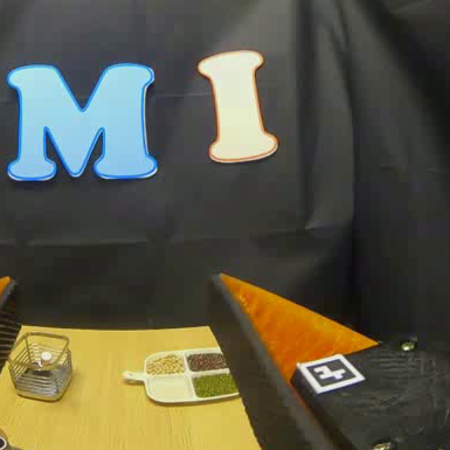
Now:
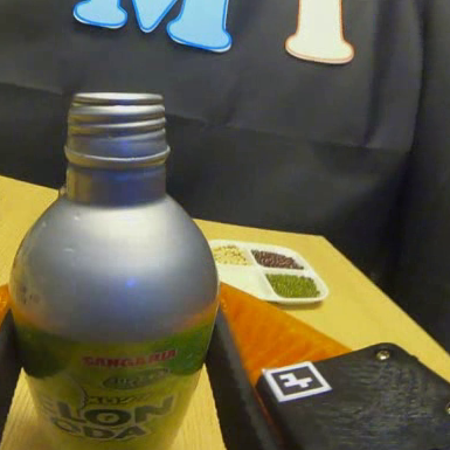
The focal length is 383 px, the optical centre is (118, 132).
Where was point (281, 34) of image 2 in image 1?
[203, 143]
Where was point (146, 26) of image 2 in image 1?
[74, 171]
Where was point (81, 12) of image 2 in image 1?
[14, 171]
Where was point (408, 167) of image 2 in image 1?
[353, 236]
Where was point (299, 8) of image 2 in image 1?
[216, 111]
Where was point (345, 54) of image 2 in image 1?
[268, 146]
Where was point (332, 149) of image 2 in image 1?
[276, 237]
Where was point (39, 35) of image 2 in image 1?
out of view
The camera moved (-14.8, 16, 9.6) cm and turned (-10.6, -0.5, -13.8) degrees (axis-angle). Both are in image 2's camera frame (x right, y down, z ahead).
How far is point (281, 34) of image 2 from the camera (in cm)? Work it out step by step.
Same point in image 1: (203, 143)
Lens distortion: too large to triangulate
Estimated depth ~ 73.2 cm
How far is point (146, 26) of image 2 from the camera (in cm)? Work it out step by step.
Same point in image 1: (74, 171)
Lens distortion: too large to triangulate
Estimated depth ~ 73.4 cm
